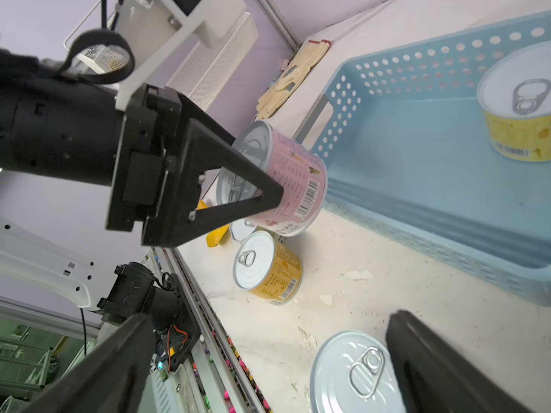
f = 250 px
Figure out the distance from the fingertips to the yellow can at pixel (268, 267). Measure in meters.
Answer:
0.220
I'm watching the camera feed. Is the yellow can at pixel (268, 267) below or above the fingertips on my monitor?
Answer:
above
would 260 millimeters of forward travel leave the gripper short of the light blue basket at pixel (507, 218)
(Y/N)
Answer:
N
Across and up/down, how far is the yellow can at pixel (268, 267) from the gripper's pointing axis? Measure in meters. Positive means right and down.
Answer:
-0.001, 0.139
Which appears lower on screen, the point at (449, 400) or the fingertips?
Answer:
the point at (449, 400)
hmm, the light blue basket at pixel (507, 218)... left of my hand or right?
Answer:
right
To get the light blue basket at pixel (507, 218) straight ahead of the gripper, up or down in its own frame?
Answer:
down
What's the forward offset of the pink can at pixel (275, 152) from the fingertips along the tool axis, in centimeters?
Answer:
10.6
